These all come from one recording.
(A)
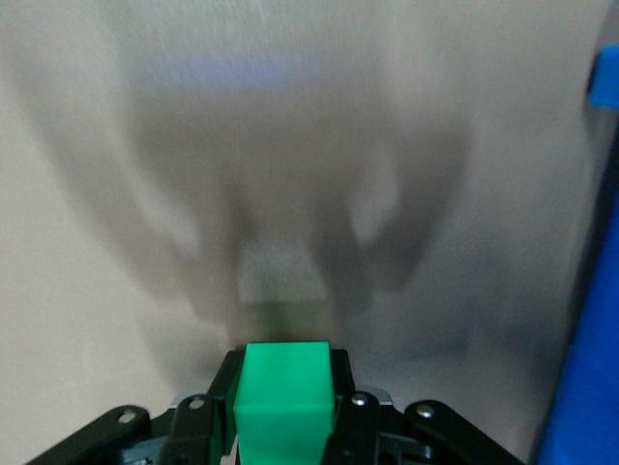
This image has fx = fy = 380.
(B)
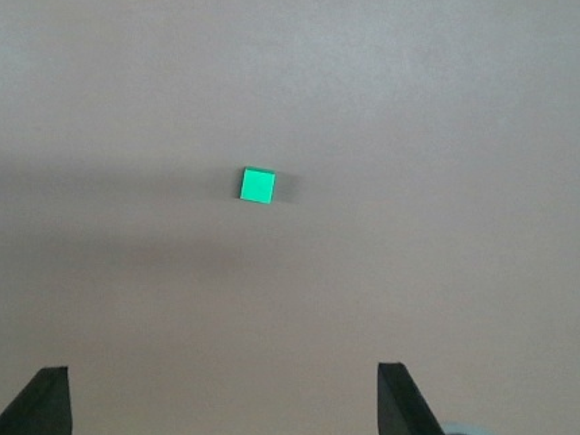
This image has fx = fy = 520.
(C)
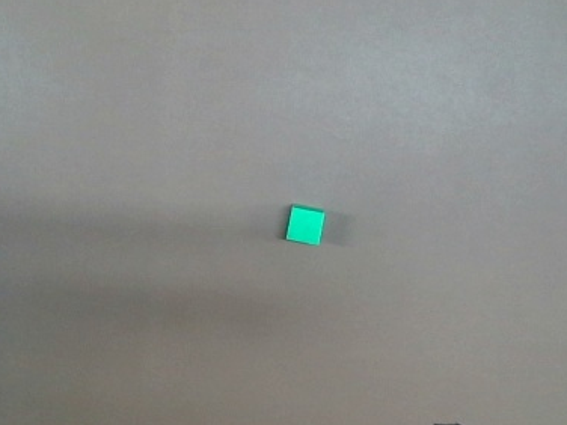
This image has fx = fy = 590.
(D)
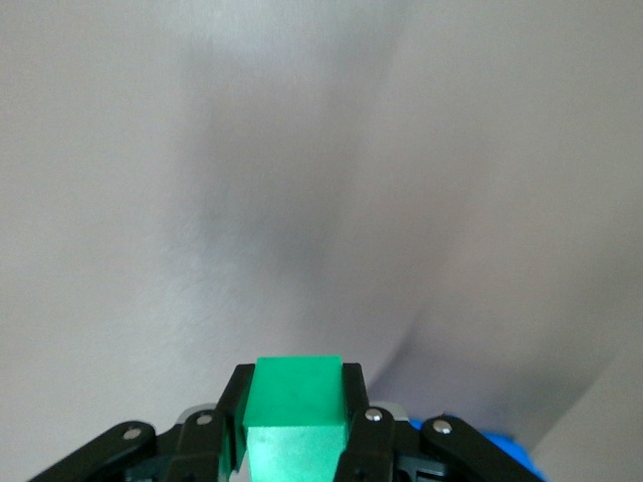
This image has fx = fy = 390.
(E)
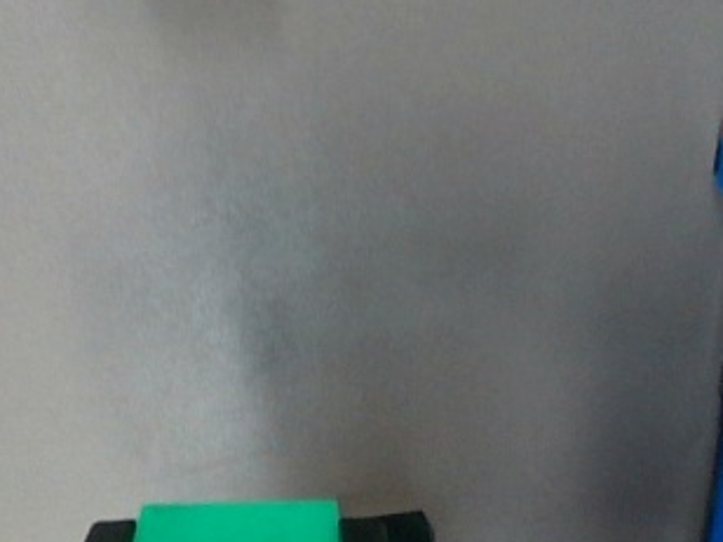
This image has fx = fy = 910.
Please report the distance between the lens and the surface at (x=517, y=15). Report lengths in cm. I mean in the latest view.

26.5

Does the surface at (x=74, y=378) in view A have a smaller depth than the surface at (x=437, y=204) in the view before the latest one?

yes

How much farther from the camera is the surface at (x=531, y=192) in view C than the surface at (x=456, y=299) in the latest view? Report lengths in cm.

31.1

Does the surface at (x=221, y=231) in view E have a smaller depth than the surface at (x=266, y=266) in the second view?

yes

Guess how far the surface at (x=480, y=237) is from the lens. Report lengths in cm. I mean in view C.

62.9

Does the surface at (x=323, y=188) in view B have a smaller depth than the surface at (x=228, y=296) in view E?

no

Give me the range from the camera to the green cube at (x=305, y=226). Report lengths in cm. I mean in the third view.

60.8

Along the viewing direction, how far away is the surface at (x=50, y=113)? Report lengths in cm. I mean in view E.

25.6

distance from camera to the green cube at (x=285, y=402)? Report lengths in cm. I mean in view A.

12.8

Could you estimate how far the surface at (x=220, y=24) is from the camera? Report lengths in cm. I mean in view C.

62.2

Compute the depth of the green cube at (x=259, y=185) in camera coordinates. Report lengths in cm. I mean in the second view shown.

59.8

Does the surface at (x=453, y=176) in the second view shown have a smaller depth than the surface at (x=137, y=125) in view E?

no

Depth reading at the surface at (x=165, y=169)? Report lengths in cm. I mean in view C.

64.6

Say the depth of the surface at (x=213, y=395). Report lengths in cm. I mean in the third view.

67.6

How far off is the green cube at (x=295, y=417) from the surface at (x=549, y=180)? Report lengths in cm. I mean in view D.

30.5

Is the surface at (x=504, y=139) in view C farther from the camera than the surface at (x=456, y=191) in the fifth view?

yes

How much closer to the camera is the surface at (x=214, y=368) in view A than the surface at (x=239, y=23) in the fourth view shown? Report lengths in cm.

8.5

